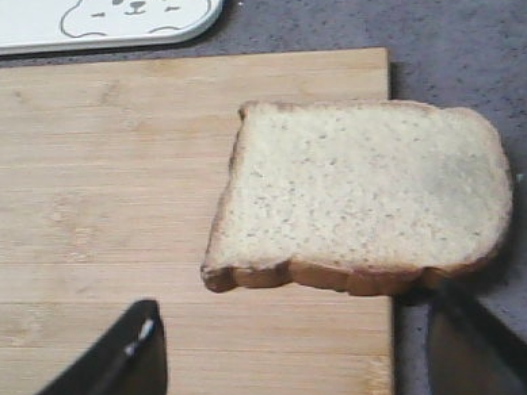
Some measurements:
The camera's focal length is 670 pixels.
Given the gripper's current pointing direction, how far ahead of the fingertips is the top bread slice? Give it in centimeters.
about 19.1 cm
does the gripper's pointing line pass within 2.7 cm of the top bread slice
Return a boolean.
false
